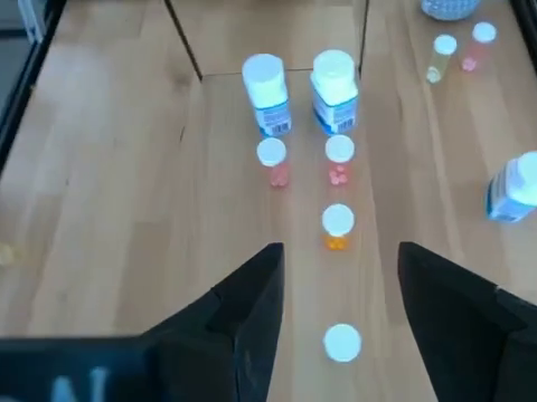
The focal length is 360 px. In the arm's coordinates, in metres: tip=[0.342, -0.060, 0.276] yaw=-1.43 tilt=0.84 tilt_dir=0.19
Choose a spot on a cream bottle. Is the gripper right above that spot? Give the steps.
Cream bottle: at (342, 343)
Spot straight below the gripper: (337, 334)
Gap right in the picture: about 0.004 m
Gap up in the picture: about -0.007 m
Picture right, in the arm's axes = (cos(yaw), sin(yaw)) = (cos(-1.43), sin(-1.43)) = (0.140, -0.990)
Picture up, in the arm's axes = (-sin(yaw), cos(yaw)) = (0.990, 0.140)
Move = gap right * picture right + gap up * picture up = 0.004 * (0.140, -0.990) + (-0.007) * (0.990, 0.140) = (-0.006, -0.005) m
New position = tip + move = (0.342, -0.060) + (-0.006, -0.005) = (0.336, -0.065) m
Length of the move = sqrt((-0.006)^2 + (-0.005)^2) = 0.008 m
Lined up (within 0.02 m)? 0.008 < 0.02, so yes
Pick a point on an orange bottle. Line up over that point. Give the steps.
Orange bottle: at (337, 227)
Spot straight below the gripper: (337, 334)
Gap right in the picture: about 0.002 m
Gap up in the picture: about 0.085 m
Picture right, in the arm's axes = (cos(yaw), sin(yaw)) = (cos(-1.43), sin(-1.43)) = (0.140, -0.990)
Picture up, in the arm's axes = (-sin(yaw), cos(yaw)) = (0.990, 0.140)
Move = gap right * picture right + gap up * picture up = 0.002 * (0.140, -0.990) + 0.085 * (0.990, 0.140) = (0.084, 0.010) m
New position = tip + move = (0.342, -0.060) + (0.084, 0.010) = (0.426, -0.050) m
Length of the move = sqrt(0.084^2 + 0.010^2) = 0.085 m
Lined up to begin with (within 0.02 m)? 0.085 >= 0.02, so no
